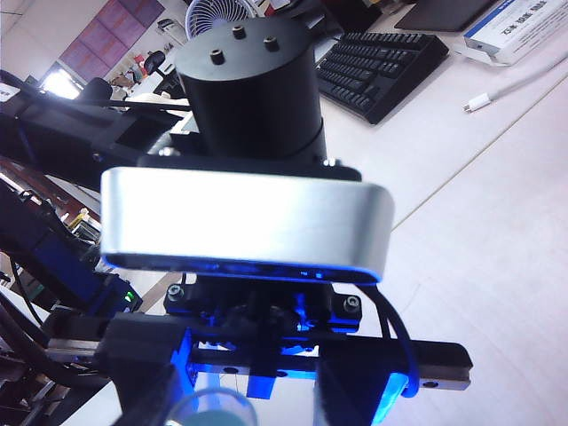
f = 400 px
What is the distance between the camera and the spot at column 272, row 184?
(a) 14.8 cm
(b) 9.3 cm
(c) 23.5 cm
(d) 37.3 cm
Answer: b
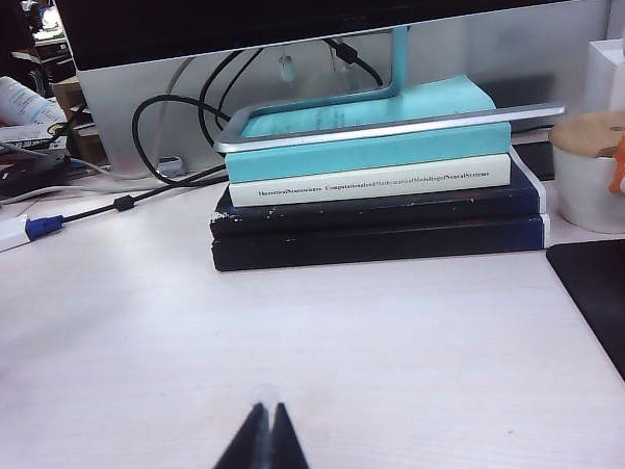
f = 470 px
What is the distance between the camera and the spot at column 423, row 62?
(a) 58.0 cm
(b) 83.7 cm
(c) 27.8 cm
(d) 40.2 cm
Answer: a
